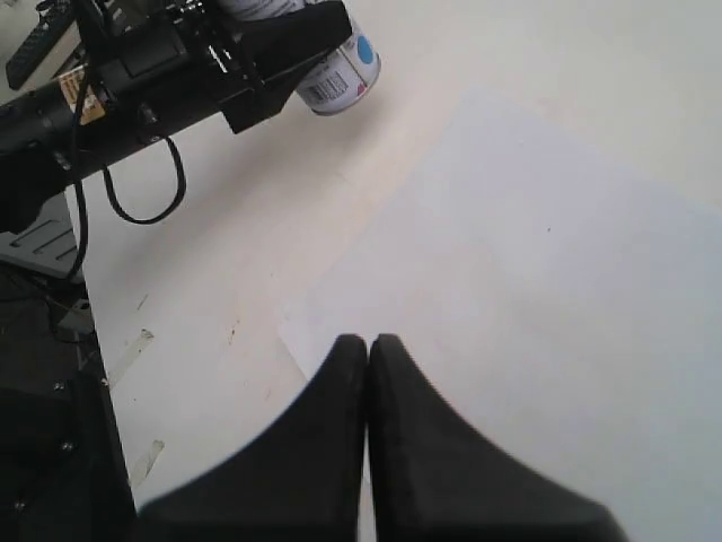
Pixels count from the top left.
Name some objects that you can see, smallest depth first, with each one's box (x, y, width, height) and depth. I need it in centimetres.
white paper sheet: [280, 91, 442, 451], 30.5 cm
black keyboard: [6, 0, 68, 90], 135.1 cm

